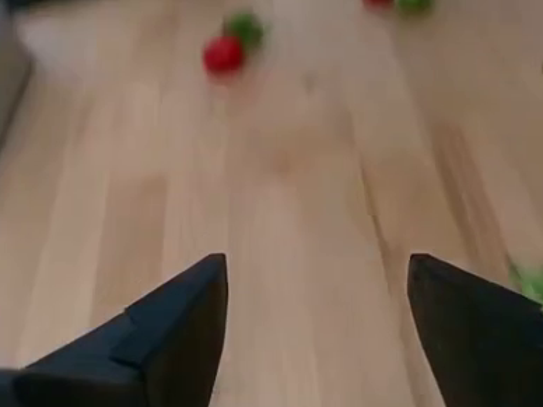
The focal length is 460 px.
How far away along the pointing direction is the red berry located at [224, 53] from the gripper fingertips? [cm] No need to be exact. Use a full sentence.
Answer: Only counting the approach direction, the red berry located at [224, 53] is forward of the fingertip plane by 30 cm.
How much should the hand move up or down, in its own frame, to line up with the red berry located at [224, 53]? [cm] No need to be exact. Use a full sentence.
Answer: The TCP, moving up or down in the tool frame to center on the red berry located at [224, 53], needs to go 4 cm up.
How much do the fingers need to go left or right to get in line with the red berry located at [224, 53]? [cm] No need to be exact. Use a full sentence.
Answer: To be in line with the red berry located at [224, 53], the fingertips should slide 6 cm left.
